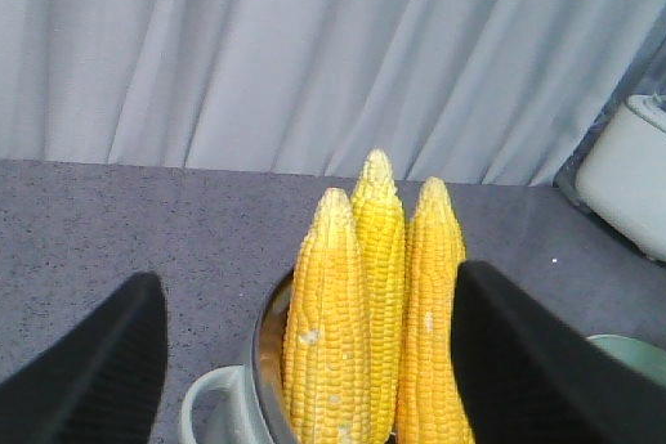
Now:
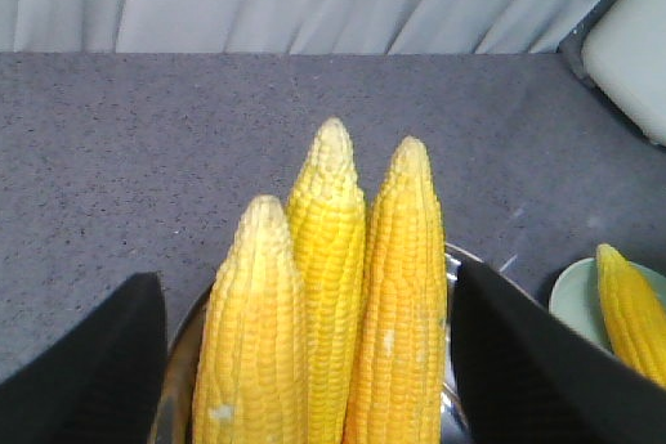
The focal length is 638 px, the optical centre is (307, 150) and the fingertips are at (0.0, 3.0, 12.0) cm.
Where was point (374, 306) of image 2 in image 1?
[414, 297]
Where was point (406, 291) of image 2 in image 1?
[438, 282]
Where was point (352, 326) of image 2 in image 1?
[399, 306]
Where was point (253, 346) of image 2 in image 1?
[331, 285]
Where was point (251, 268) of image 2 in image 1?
[327, 233]
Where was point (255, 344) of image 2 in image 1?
[333, 283]
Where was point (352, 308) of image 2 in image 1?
[398, 287]
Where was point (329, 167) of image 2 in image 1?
[376, 178]
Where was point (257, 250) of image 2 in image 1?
[331, 220]
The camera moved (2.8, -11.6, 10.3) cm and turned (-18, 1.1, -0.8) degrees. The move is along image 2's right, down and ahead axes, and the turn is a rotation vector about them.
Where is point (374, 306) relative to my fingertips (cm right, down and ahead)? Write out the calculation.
Match in image 1: (414, 297)
Lens distortion: small
Corrected for the turn = (414, 297) rotated by (18, -1.1, 0.8) degrees = (399, 95)
Parallax in y = 95 - 306 = -211 px
Pixels from centre = 95 - 150 = -55 px
Depth = (focal length * move down - pixels from centre * move ahead) / parallax = (638 * (-11.6) - (-55) * 10.3) / (-211) = (-7400.8 - (-566.5)) / (-211) = -6834.3 / (-211) = 32.4 cm
Right of the camera = (x - centre x) * depth / focal length = (374 - 307) * 32.4 / 638 = 3.4 cm
Down from the camera = (y - centre y) * depth / focal length = (306 - 150) * 32.4 / 638 = 7.9 cm
From the fingertips = (right, down, depth) - fingertips = (3.4, 7.9, 32.4) - (0.0, 3.0, 12.0) = (3.4, 4.9, 20.4) cm
Between the fingers? no
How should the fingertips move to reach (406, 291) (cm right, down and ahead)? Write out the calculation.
Match in image 1: (438, 282)
Lens distortion: small
Corrected for the turn = (438, 282) rotated by (18, -1.1, 0.8) degrees = (423, 81)
Parallax in y = 81 - 291 = -210 px
Pixels from centre = 81 - 150 = -69 px
Depth = (focal length * move down - pixels from centre * move ahead) / parallax = (638 * (-11.6) - (-69) * 10.3) / (-210) = (-7400.8 - (-710.7)) / (-210) = -6690.1 / (-210) = 31.9 cm
Right of the camera = (x - centre x) * depth / focal length = (406 - 307) * 31.9 / 638 = 5.0 cm
Down from the camera = (y - centre y) * depth / focal length = (291 - 150) * 31.9 / 638 = 7.0 cm
From the fingertips = (right, down, depth) - fingertips = (5.0, 7.0, 31.9) - (0.0, 3.0, 12.0) = (5.0, 4.0, 19.9) cm
Between the fingers? no
